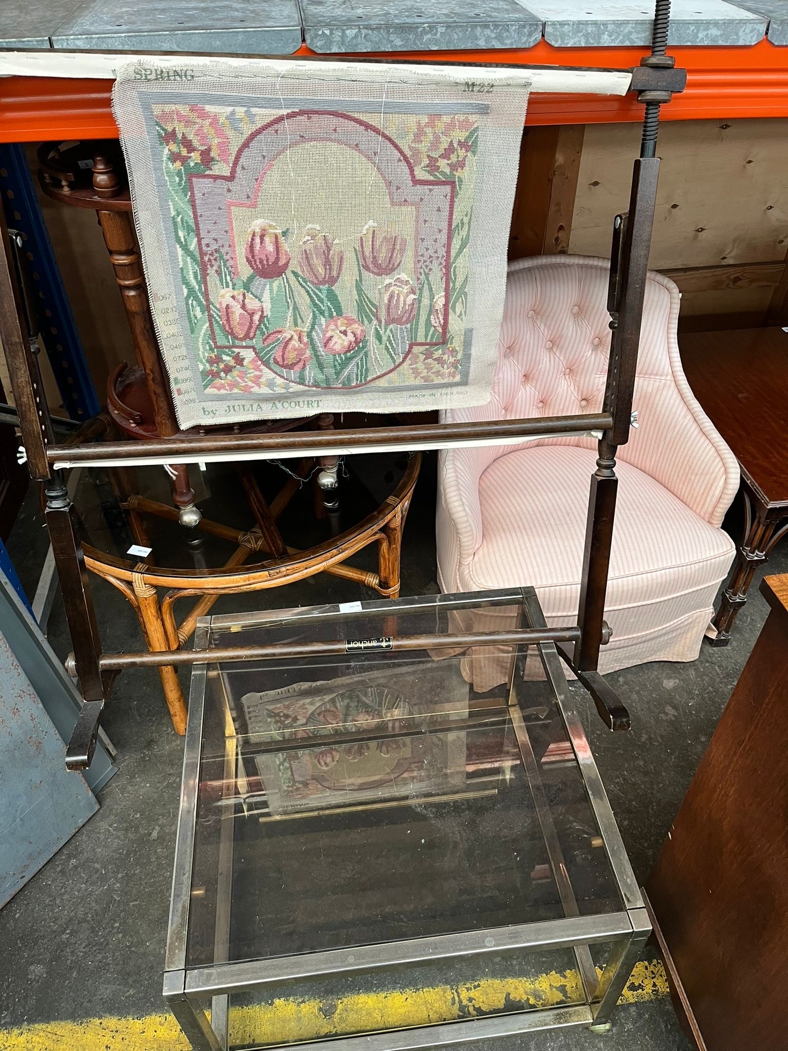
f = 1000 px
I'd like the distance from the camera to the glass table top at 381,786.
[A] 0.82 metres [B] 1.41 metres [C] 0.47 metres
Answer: [B] 1.41 metres
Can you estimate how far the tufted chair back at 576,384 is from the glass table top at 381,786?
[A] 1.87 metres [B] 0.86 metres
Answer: [B] 0.86 metres
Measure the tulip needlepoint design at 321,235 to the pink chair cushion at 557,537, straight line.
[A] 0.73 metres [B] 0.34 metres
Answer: [A] 0.73 metres
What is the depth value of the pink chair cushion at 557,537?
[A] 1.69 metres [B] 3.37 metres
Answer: [A] 1.69 metres
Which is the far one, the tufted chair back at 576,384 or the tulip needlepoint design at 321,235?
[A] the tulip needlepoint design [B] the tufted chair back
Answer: [B] the tufted chair back
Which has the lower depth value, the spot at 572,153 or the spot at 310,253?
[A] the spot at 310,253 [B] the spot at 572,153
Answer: [A] the spot at 310,253
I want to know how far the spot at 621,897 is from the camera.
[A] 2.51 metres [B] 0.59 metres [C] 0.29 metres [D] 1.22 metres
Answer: [D] 1.22 metres
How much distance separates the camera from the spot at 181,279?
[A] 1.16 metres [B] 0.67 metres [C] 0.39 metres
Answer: [A] 1.16 metres
